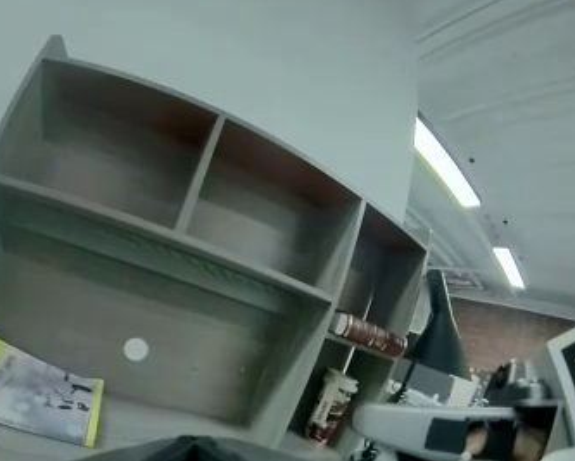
> 24 cm — is the spot at x=130, y=213 closer than that to the camera? (yes/no)
no
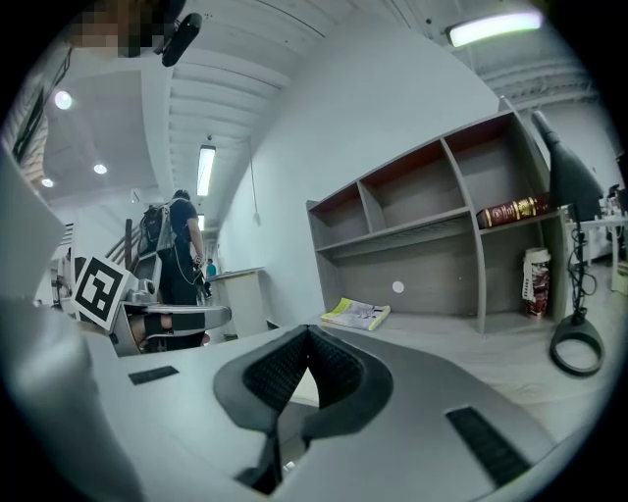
> 100 cm — is the spot at x=434, y=257 closer than that to the camera? (yes/no)
yes
